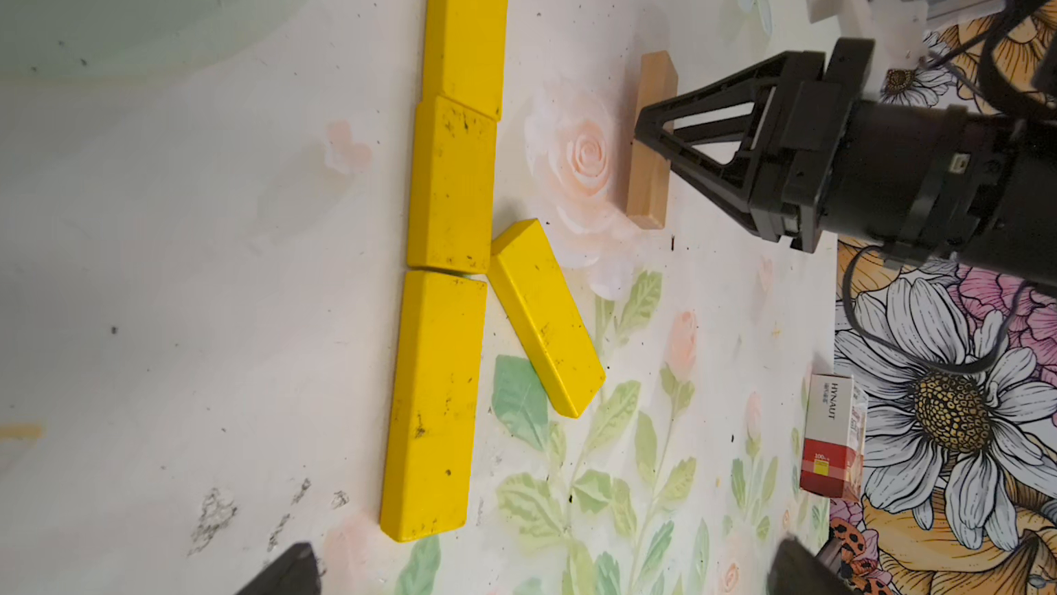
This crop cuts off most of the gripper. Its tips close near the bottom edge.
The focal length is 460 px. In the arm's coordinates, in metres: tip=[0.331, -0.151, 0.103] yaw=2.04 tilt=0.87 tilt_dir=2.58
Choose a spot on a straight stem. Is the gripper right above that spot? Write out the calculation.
Straight stem: at (449, 185)
Where the gripper would land: (360, 454)
Error right in the picture: about 0.031 m
Error up in the picture: about 0.088 m
Picture right, in the arm's axes = (cos(yaw), sin(yaw)) = (cos(2.04), sin(2.04)) = (-0.452, 0.892)
Picture up, in the arm's axes = (-sin(yaw), cos(yaw)) = (-0.892, -0.452)
Move = error right * picture right + error up * picture up = 0.031 * (-0.452, 0.892) + 0.088 * (-0.892, -0.452) = (-0.093, -0.012) m
Target = tip + move = (0.331, -0.151) + (-0.093, -0.012) = (0.238, -0.163) m
Distance to move = sqrt((-0.093)^2 + (-0.012)^2) = 0.094 m
Lined up (within 0.02 m)? 0.094 >= 0.02, so no
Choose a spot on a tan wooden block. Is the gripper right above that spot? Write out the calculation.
Tan wooden block: at (649, 189)
Where the gripper would land: (360, 454)
Error right in the picture: about 0.164 m
Error up in the picture: about 0.103 m
Picture right, in the arm's axes = (cos(yaw), sin(yaw)) = (cos(2.04), sin(2.04)) = (-0.452, 0.892)
Picture up, in the arm's axes = (-sin(yaw), cos(yaw)) = (-0.892, -0.452)
Move = error right * picture right + error up * picture up = 0.164 * (-0.452, 0.892) + 0.103 * (-0.892, -0.452) = (-0.166, 0.100) m
Target = tip + move = (0.331, -0.151) + (-0.166, 0.100) = (0.165, -0.051) m
Distance to move = sqrt((-0.166)^2 + 0.100^2) = 0.194 m
Lined up (within 0.02 m)? 0.194 >= 0.02, so no
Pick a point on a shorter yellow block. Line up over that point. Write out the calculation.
Shorter yellow block: at (544, 317)
Where the gripper would land: (360, 454)
Error right in the picture: about 0.079 m
Error up in the picture: about 0.039 m
Picture right, in the arm's axes = (cos(yaw), sin(yaw)) = (cos(2.04), sin(2.04)) = (-0.452, 0.892)
Picture up, in the arm's axes = (-sin(yaw), cos(yaw)) = (-0.892, -0.452)
Move = error right * picture right + error up * picture up = 0.079 * (-0.452, 0.892) + 0.039 * (-0.892, -0.452) = (-0.070, 0.053) m
Target = tip + move = (0.331, -0.151) + (-0.070, 0.053) = (0.261, -0.098) m
Distance to move = sqrt((-0.070)^2 + 0.053^2) = 0.088 m
Lined up to begin with (within 0.02 m)? 0.088 >= 0.02, so no
